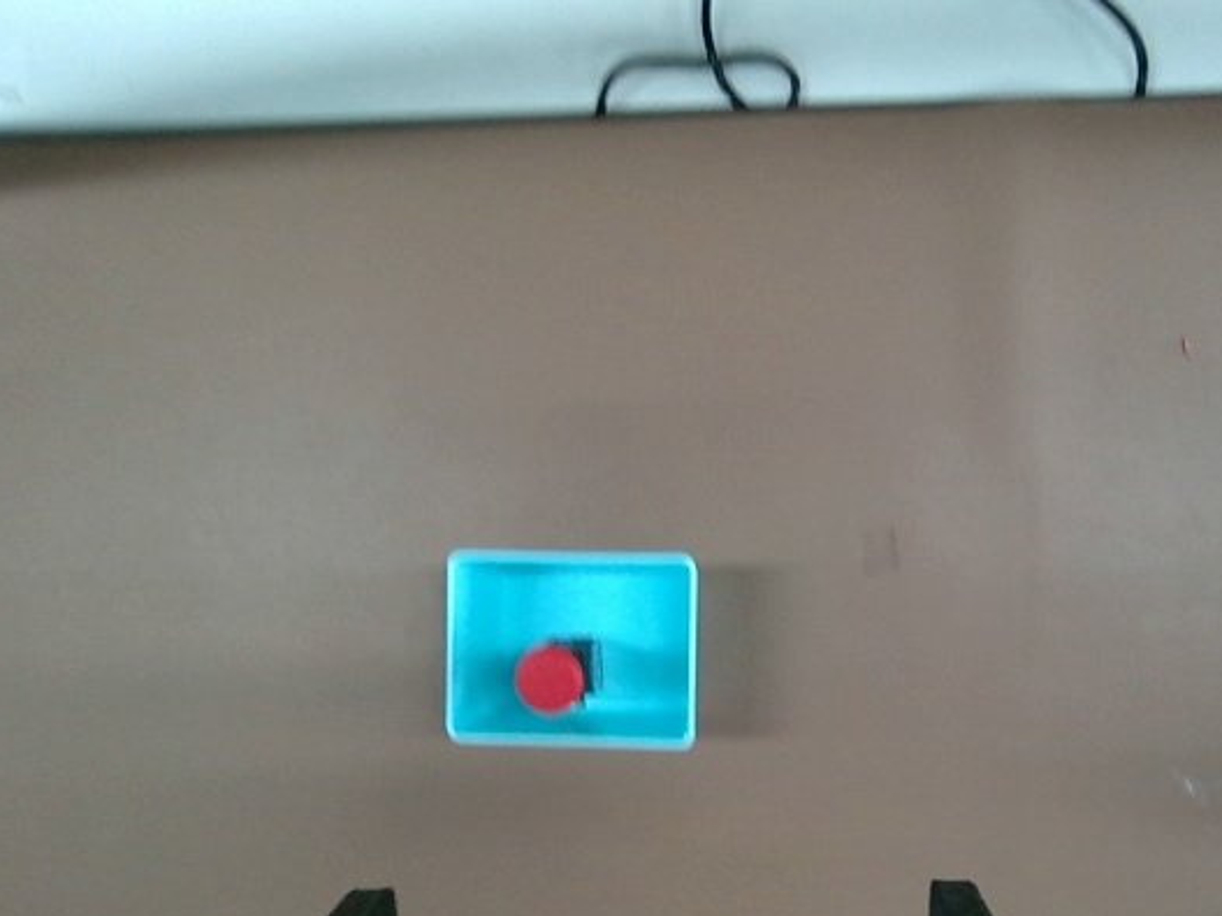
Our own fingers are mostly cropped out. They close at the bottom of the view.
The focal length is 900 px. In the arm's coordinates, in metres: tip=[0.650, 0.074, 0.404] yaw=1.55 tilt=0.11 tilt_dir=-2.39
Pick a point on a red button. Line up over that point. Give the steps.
Red button: at (550, 673)
Where the gripper would land: (760, 655)
Error right in the picture ≈ -0.114 m
Error up in the picture ≈ 0.000 m
Picture right, in the arm's axes = (cos(yaw), sin(yaw)) = (cos(1.55), sin(1.55)) = (0.021, 1.000)
Picture up, in the arm's axes = (-sin(yaw), cos(yaw)) = (-1.000, 0.021)
Move = error right × picture right + error up × picture up = -0.114 × (0.021, 1.000) + 0.000 × (-1.000, 0.021) = (-0.002, -0.114) m
New position = tip + move = (0.650, 0.074) + (-0.002, -0.114) = (0.648, -0.040) m
Length of the move = √((-0.002)² + (-0.114)²) = 0.114 m
Lined up before moving (within 0.02 m)? 0.114 ≥ 0.02, so no
